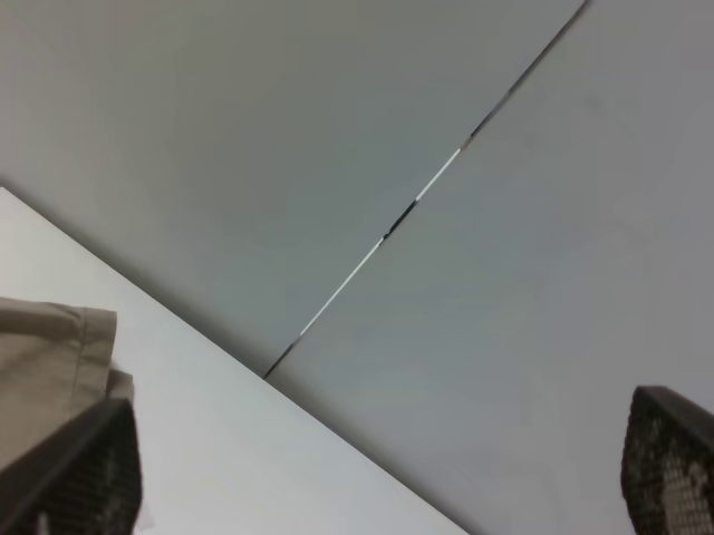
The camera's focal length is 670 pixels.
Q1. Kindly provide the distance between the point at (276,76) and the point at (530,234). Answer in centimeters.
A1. about 21.6 cm

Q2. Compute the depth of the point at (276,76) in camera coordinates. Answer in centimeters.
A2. about 48.2 cm

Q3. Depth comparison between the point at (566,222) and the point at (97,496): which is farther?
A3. the point at (566,222)

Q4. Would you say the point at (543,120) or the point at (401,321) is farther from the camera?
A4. the point at (401,321)

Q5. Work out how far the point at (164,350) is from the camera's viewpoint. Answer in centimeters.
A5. about 55.9 cm

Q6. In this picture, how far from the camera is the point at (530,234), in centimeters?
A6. about 49.1 cm

